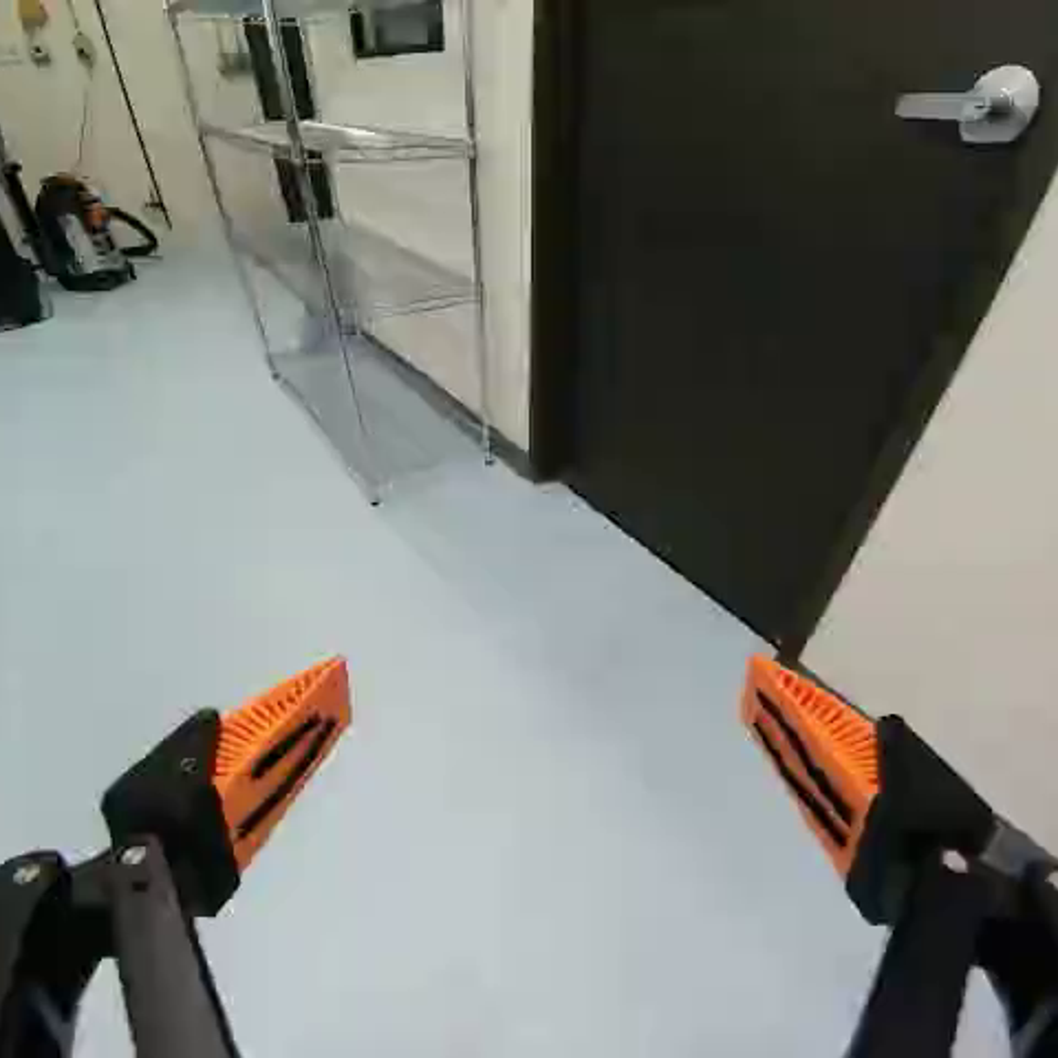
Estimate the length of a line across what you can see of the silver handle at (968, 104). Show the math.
Real size ≈ 15.6 cm
Endpoints: (895, 104), (1037, 104)
Apparent size = 1037 − 895 = 142 px
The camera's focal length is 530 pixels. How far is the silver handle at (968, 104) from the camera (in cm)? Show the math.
Depth = focal length × real size / apparent size = 530 × 15.6 / 142 = 58.2 cm
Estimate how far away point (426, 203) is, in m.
1.506
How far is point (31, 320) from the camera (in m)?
2.842
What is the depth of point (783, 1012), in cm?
67.7
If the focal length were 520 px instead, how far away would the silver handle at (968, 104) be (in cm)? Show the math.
Depth = focal length × real size / apparent size = 520 × 15.6 / 142 = 57.1 cm
